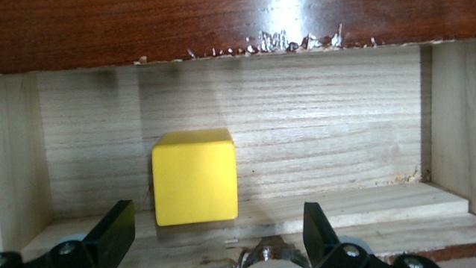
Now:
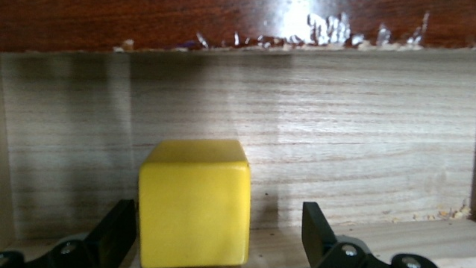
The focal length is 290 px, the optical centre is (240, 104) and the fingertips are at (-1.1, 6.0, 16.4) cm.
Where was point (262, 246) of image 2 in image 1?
[252, 211]
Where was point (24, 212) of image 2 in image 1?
[60, 197]
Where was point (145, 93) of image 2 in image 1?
[151, 96]
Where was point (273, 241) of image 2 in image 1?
[260, 207]
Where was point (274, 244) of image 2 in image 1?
[261, 209]
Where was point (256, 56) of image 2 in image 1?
[234, 61]
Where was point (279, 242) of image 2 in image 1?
[265, 207]
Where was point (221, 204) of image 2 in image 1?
[213, 174]
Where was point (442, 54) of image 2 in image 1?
[381, 49]
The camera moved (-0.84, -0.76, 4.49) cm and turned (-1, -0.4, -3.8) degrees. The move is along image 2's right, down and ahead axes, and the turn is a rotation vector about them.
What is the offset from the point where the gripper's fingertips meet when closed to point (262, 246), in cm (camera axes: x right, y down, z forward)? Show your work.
In image 1: (252, 211)
Lens distortion: small
With the camera's turn undone = (252, 211) rotated by (1, 0.4, 3.8) degrees = (247, 206)
Disparity in y = 206 − 246 = -40 px
Pixels from centre = 206 − 104 = 102 px
Depth = (focal length × move down − pixels from centre × move ahead) ÷ disparity = (290 × (-0.76) − 102 × 4.49) ÷ (-40) = (-220.4 − 457.98) ÷ (-40) = -678.38 ÷ (-40) = 17.0 cm
Right of the camera = (x − centre x) × depth ÷ focal length = (262 − 240) × 17.0 ÷ 290 = 1.3 cm
Down from the camera = (y − centre y) × depth ÷ focal length = (246 − 104) × 17.0 ÷ 290 = 8.3 cm
From the fingertips = (right, down, depth) − fingertips = (1.3, 8.3, 17.0) − (-1.1, 6.0, 16.4) = (2.4, 2.3, 0.6) cm
Would closing now pinch that exact spot? no
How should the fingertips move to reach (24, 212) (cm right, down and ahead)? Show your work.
In image 1: (60, 197)
Lens distortion: small
With the camera's turn undone = (60, 197) rotated by (1, 0.4, 3.8) degrees = (58, 179)
Disparity in x = 58 − 24 = 34 px
Pixels from centre = 58 − 240 = -182 px
Depth = (focal length × move right − pixels from centre × move ahead) ÷ disparity = (290 × (-0.84) − (-182) × 4.49) ÷ 34 = (-243.6 − (-817.18)) ÷ 34 = 573.58 ÷ 34 = 16.9 cm
Right of the camera ≈ -12.8 cm
Down from the camera ≈ 6.4 cm
From the fingertips = (right, down, depth) − fingertips = (-12.8, 6.4, 16.9) − (-1.1, 6.0, 16.4) = (-11.7, 0.4, 0.5) cm
Would closing now pinch that exact spot? no
